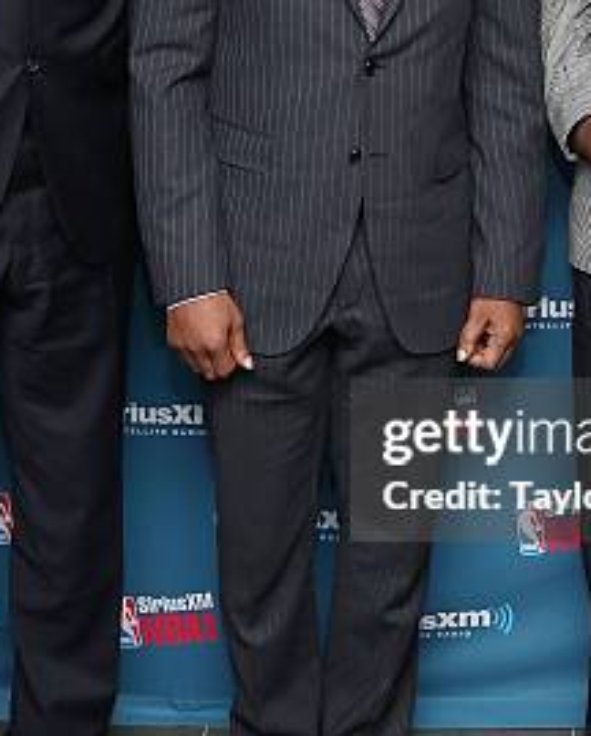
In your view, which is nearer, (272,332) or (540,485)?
(272,332)

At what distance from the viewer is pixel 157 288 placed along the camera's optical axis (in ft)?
8.03

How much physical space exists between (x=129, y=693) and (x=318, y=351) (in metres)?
0.95

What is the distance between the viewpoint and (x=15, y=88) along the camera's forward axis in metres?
2.37

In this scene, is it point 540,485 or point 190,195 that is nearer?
point 190,195

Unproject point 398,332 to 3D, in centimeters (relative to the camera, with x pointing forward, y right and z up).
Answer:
(247, 14, 5)

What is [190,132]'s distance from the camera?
2381 millimetres

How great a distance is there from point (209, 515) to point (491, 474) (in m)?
0.48

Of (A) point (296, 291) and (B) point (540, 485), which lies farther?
(B) point (540, 485)

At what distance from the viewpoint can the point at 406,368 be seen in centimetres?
253

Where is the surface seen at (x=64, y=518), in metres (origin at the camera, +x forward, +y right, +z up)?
(2.69, -0.34, -0.22)

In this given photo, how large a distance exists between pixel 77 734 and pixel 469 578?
2.35 feet

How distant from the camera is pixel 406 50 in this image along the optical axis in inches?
93.1

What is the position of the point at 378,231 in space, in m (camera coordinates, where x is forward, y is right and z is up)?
(2.43, 0.11, 0.18)

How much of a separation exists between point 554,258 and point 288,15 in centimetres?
79

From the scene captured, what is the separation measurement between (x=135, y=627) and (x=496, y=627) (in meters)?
0.62

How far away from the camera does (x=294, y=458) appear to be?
2.57 m

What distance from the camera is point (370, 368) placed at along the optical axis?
99.9 inches

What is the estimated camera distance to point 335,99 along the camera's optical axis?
7.75ft

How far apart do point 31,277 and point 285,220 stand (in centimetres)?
36

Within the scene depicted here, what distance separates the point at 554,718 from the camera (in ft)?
10.3
